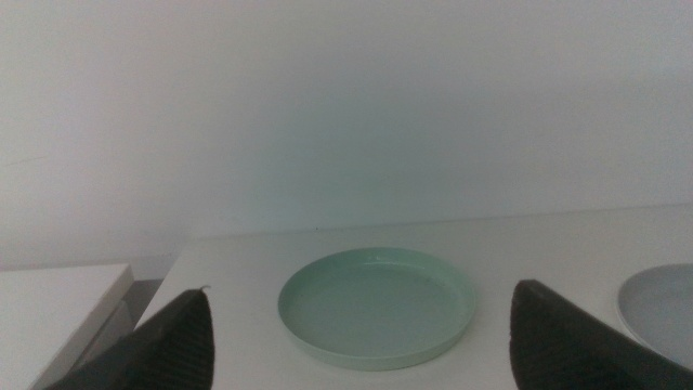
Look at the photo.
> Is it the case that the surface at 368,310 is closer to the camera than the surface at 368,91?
yes
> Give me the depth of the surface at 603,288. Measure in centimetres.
48
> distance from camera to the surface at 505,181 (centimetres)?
64
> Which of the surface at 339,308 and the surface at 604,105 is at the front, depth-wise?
surface at 339,308
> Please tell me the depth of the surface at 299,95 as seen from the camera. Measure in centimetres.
59
